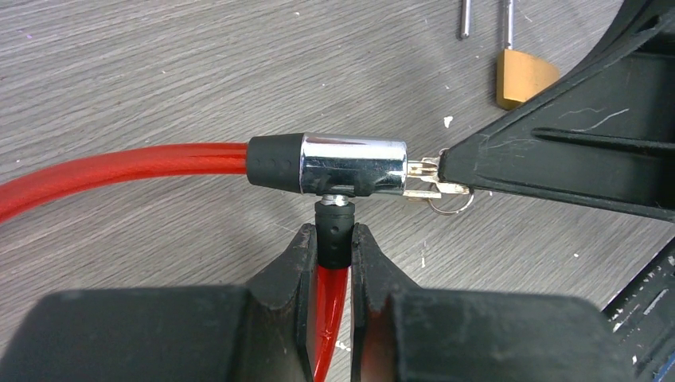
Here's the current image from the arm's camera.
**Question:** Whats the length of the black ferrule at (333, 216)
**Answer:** 0.024 m

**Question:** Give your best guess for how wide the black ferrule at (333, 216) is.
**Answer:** 0.013 m

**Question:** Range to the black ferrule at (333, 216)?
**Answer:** 0.129 m

